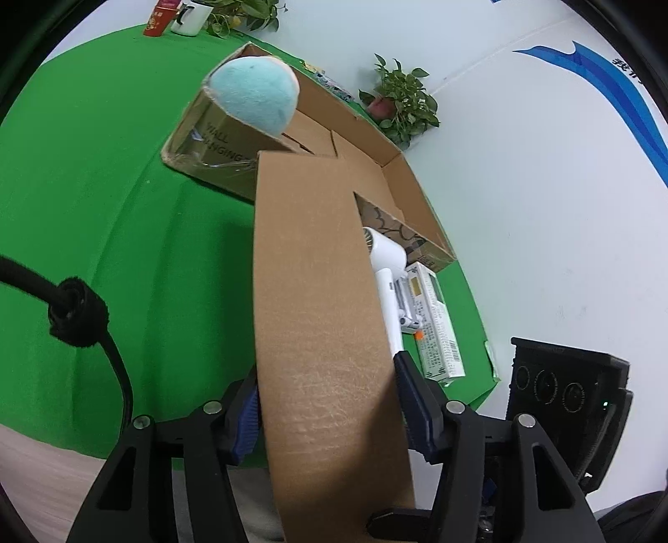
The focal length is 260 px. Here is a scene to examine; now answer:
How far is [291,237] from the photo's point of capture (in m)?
0.126

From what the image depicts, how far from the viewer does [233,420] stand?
0.072 metres

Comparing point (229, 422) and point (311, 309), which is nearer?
point (229, 422)

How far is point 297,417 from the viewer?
0.090m

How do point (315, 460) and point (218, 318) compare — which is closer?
point (315, 460)

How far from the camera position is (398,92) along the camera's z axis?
91.7 centimetres

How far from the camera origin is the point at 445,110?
92.5cm

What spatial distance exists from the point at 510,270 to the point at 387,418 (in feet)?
2.475

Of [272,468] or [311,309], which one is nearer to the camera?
[272,468]

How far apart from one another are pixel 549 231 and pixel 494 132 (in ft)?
1.558

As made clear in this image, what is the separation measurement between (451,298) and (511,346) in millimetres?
273

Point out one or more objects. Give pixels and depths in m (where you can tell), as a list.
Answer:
- white packet (439, 326): 0.325 m
- teal plush toy (255, 92)
- open cardboard box (388, 167): 0.550 m

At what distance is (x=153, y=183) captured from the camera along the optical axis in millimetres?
172

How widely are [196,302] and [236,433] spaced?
12.6cm

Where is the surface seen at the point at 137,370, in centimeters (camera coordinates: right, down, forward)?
(-12.0, 5.0, 11.8)

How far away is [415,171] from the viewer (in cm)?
100.5

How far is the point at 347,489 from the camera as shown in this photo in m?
0.079

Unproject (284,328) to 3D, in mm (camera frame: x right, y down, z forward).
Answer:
(-21, 17, 106)
